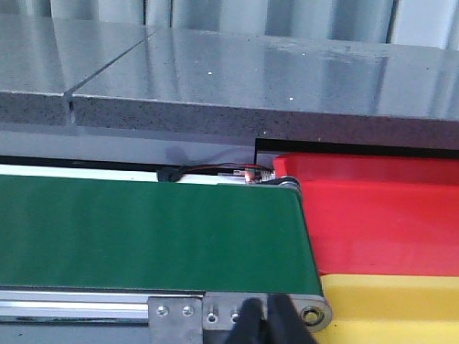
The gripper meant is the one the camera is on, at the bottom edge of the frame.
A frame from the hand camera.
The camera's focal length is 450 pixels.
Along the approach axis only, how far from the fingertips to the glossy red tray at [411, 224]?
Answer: 0.377 m.
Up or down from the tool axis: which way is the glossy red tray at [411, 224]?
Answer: Down.
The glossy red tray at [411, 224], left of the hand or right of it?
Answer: Right.
